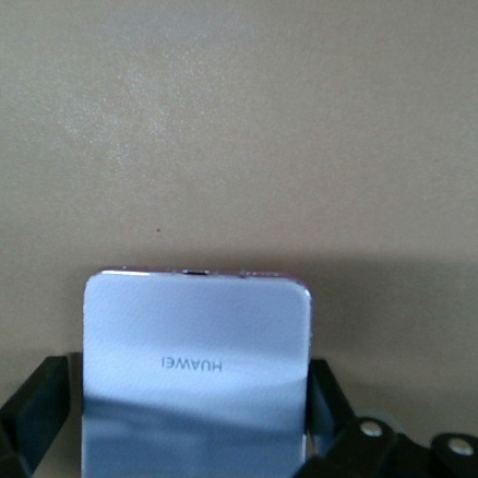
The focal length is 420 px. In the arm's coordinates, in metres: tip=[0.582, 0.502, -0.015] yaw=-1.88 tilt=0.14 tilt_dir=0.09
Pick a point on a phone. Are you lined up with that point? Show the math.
Phone: at (195, 355)
Going straight down, the gripper lands at: (190, 371)
Error right in the image ≈ 0.005 m
Error up in the image ≈ 0.015 m
Image right, in the arm's axes = (cos(yaw), sin(yaw)) = (cos(-1.88), sin(-1.88)) = (-0.304, -0.953)
Image up, in the arm's axes = (-sin(yaw), cos(yaw)) = (0.953, -0.304)
Move = error right · image right + error up · image up = 0.005 · (-0.304, -0.953) + 0.015 · (0.953, -0.304) = (0.013, -0.009) m
New position = tip + move = (0.582, 0.502) + (0.013, -0.009) = (0.595, 0.493) m
Length of the move = √(0.013² + (-0.009)²) = 0.016 m
Lined up (within 0.02 m)? 0.016 < 0.02, so yes
